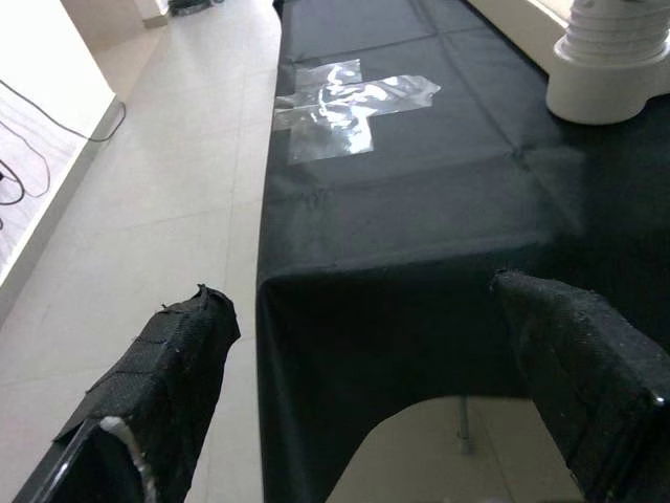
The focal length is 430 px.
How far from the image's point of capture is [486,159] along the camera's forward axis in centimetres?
23.1

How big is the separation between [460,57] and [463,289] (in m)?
0.22

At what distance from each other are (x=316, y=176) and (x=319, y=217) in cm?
3.7

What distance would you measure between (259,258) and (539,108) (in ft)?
0.62

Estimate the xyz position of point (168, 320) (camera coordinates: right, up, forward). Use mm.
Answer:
(-33, -13, 81)

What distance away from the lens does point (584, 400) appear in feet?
0.23

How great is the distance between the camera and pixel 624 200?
0.632 ft

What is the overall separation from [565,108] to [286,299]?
0.623 ft

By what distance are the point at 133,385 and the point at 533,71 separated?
31.8 centimetres

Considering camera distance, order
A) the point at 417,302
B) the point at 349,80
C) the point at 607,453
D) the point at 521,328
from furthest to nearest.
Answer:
the point at 349,80, the point at 417,302, the point at 521,328, the point at 607,453

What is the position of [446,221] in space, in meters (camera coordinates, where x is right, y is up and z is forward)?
(0.051, 0.014, 0.204)

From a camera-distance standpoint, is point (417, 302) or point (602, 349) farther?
point (417, 302)

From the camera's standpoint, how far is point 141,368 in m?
0.07

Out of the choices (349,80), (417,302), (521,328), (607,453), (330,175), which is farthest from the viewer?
(349,80)

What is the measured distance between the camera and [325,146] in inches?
10.78

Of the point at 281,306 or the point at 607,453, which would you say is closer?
the point at 607,453

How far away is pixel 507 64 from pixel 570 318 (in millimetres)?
287

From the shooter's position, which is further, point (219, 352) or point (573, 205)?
point (573, 205)

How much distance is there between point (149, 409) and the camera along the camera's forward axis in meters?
0.06

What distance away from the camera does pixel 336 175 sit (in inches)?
9.78

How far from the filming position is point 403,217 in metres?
0.21

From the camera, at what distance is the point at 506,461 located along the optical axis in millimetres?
754

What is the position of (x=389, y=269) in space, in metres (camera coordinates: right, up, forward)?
(0.023, -0.008, 0.194)
